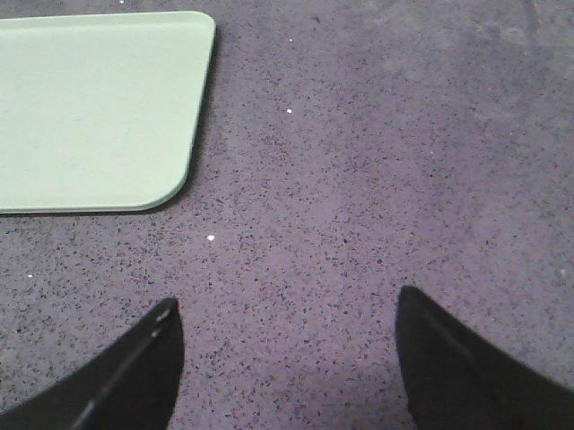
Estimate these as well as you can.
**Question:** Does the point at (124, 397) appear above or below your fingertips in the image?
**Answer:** Below.

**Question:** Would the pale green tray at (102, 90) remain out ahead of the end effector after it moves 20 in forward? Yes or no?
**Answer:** No.

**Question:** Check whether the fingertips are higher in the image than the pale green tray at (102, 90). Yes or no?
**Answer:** No.

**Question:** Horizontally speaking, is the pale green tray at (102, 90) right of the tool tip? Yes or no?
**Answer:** No.

